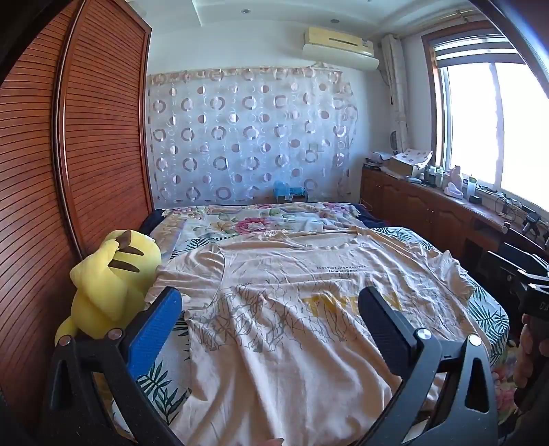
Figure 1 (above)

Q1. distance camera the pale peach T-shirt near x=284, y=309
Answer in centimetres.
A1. In this image, the depth of the pale peach T-shirt near x=284, y=309 is roughly 29.6 cm.

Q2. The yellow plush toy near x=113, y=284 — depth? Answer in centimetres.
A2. The camera's distance to the yellow plush toy near x=113, y=284 comes out to 39.5 cm.

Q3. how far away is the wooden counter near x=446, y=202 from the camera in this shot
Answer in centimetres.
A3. In this image, the depth of the wooden counter near x=446, y=202 is roughly 106.4 cm.

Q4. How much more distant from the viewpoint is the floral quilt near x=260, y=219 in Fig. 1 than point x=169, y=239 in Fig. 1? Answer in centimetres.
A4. The depth of the floral quilt near x=260, y=219 in Fig. 1 exceeds that of point x=169, y=239 in Fig. 1 by 29.2 cm.

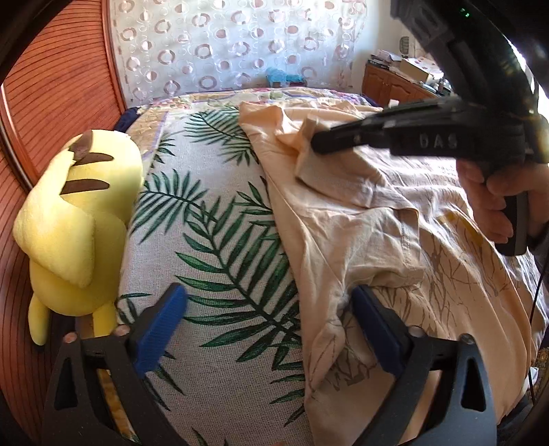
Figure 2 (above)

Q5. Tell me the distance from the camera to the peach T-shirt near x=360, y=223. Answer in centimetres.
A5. From where the picture was taken, the peach T-shirt near x=360, y=223 is about 12.5 cm away.

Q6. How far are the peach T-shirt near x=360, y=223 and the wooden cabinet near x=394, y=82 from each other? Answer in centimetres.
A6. The estimated distance from the wooden cabinet near x=394, y=82 to the peach T-shirt near x=360, y=223 is 196.3 cm.

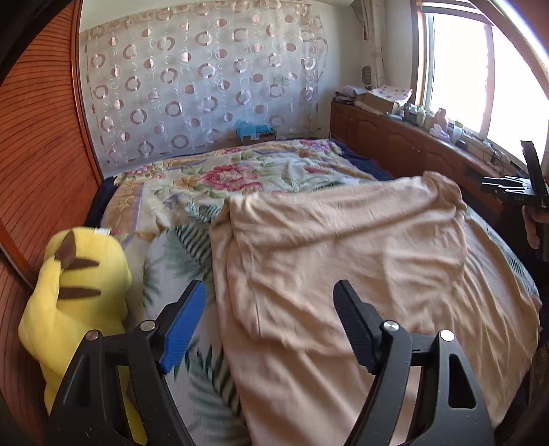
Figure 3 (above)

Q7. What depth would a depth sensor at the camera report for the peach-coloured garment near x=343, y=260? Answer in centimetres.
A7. The peach-coloured garment near x=343, y=260 is at a depth of 23.7 cm.

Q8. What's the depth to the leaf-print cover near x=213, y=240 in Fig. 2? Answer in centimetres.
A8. The leaf-print cover near x=213, y=240 in Fig. 2 sits 13.3 cm from the camera.

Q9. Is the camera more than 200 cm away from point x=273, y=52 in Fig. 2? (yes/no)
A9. No

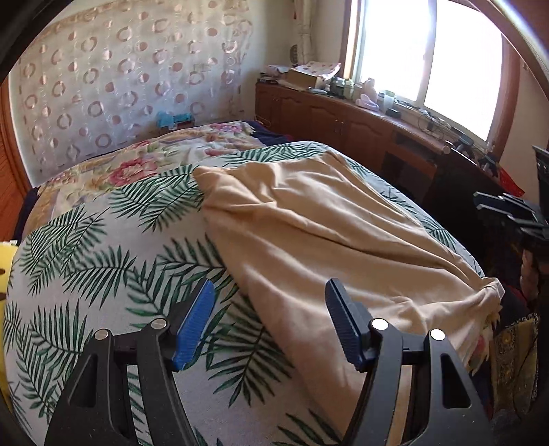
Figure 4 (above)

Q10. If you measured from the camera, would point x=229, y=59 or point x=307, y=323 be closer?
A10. Of point x=229, y=59 and point x=307, y=323, the one in front from the camera's view is point x=307, y=323.

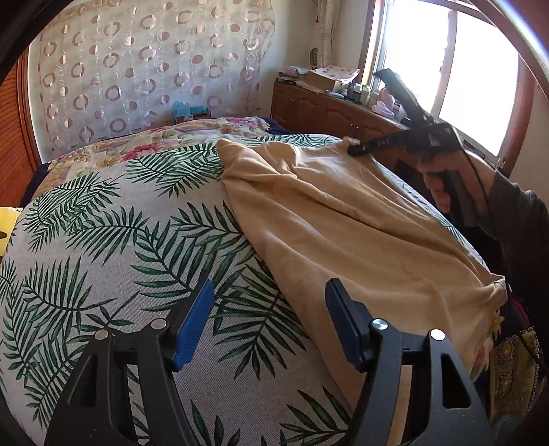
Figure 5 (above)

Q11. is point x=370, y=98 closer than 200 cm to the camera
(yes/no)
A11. Yes

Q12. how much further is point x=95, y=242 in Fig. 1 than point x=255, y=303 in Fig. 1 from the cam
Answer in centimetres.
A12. Depth-wise, point x=95, y=242 in Fig. 1 exceeds point x=255, y=303 in Fig. 1 by 32.1 cm.

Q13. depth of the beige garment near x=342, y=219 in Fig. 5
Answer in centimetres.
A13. The range from the camera to the beige garment near x=342, y=219 in Fig. 5 is 18.6 cm.

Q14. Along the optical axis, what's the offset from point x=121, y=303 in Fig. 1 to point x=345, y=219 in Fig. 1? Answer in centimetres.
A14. Point x=345, y=219 in Fig. 1 sits deeper in the scene than point x=121, y=303 in Fig. 1, by 84.3 cm.

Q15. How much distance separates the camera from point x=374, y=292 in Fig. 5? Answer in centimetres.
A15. The scene depth at point x=374, y=292 in Fig. 5 is 13.3 cm.

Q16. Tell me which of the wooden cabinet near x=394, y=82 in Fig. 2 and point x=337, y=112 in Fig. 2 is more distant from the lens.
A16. Of the pair the wooden cabinet near x=394, y=82 in Fig. 2 and point x=337, y=112 in Fig. 2, the one farther out is the wooden cabinet near x=394, y=82 in Fig. 2.

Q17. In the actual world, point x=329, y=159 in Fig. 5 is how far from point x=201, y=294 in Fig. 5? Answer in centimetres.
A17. Point x=329, y=159 in Fig. 5 and point x=201, y=294 in Fig. 5 are 23.5 cm apart.

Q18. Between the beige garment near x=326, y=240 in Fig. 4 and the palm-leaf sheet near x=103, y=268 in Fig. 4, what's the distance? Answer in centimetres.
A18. The direct distance between the beige garment near x=326, y=240 in Fig. 4 and the palm-leaf sheet near x=103, y=268 in Fig. 4 works out to 23.0 cm.

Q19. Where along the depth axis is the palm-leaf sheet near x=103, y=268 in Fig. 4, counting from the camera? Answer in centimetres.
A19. Relative to the camera, the palm-leaf sheet near x=103, y=268 in Fig. 4 sits at a depth of 16.9 cm.

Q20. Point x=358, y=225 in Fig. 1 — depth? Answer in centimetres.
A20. By my estimate, point x=358, y=225 in Fig. 1 is 116.6 cm from the camera.

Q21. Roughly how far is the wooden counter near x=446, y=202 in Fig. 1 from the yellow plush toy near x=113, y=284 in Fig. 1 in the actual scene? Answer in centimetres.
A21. The 3D distance between the wooden counter near x=446, y=202 in Fig. 1 and the yellow plush toy near x=113, y=284 in Fig. 1 comes to 174.8 cm.

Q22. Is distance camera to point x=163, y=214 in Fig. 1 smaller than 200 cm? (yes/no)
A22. Yes

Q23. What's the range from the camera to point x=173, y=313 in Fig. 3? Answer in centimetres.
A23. Point x=173, y=313 in Fig. 3 appears at a camera distance of 8.0 cm.

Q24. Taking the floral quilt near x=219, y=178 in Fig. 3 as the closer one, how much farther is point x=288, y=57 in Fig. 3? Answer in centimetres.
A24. The extra depth of point x=288, y=57 in Fig. 3 over the floral quilt near x=219, y=178 in Fig. 3 is 52.8 cm.

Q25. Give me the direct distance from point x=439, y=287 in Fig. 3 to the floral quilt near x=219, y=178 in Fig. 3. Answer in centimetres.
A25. Measured point to point, point x=439, y=287 in Fig. 3 and the floral quilt near x=219, y=178 in Fig. 3 are 83.6 cm apart.

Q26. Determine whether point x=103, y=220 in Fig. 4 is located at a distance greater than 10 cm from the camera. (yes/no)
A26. Yes

